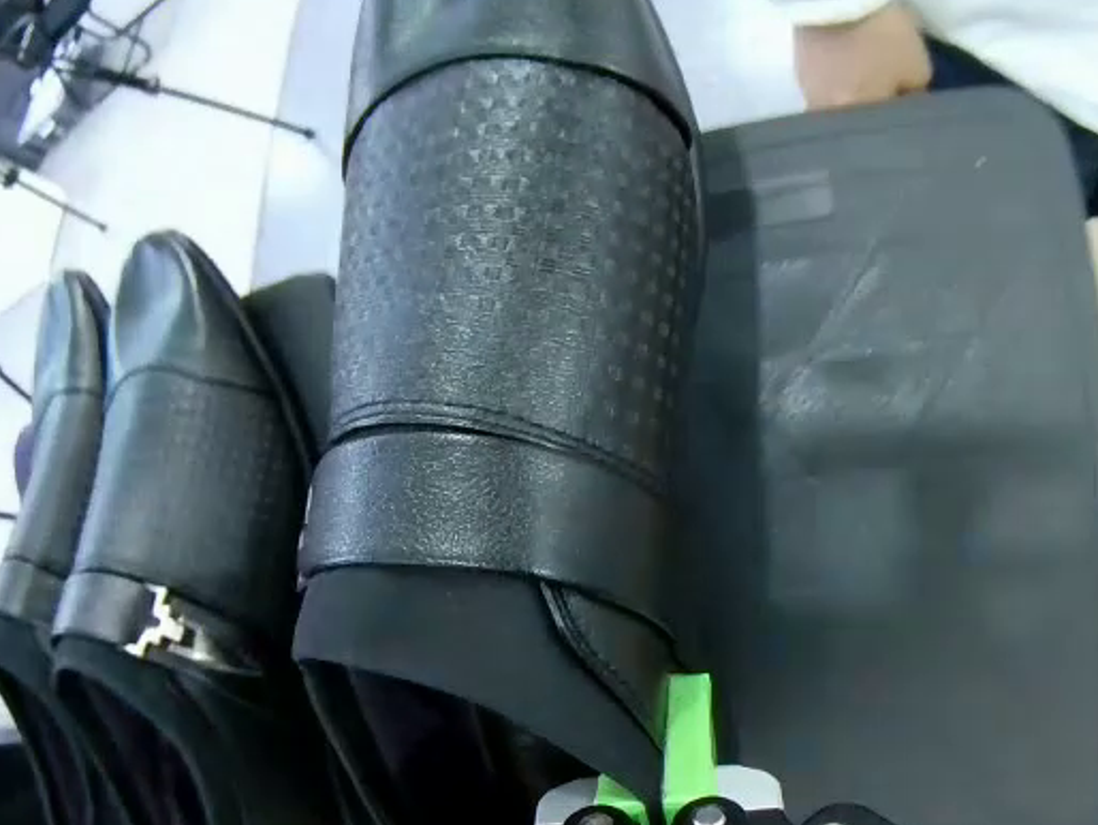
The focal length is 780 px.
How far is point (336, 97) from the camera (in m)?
1.632
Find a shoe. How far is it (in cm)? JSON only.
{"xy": [509, 330], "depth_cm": 11.4}
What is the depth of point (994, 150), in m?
0.188
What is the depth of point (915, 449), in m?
0.208
